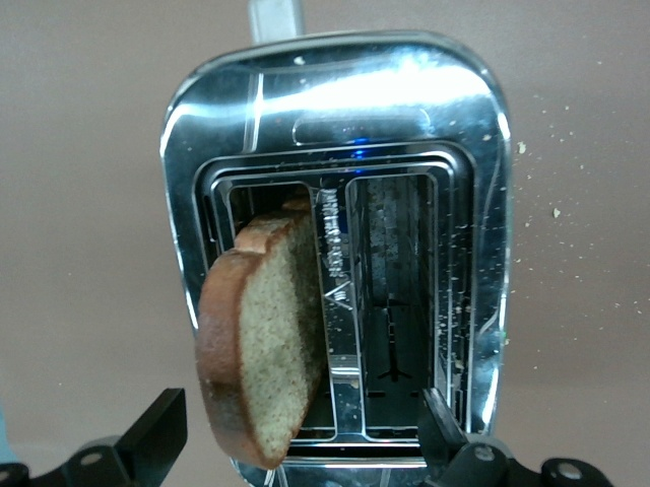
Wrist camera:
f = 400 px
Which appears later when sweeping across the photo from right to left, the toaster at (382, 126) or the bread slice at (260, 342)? the bread slice
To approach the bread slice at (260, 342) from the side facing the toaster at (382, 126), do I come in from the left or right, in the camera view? right
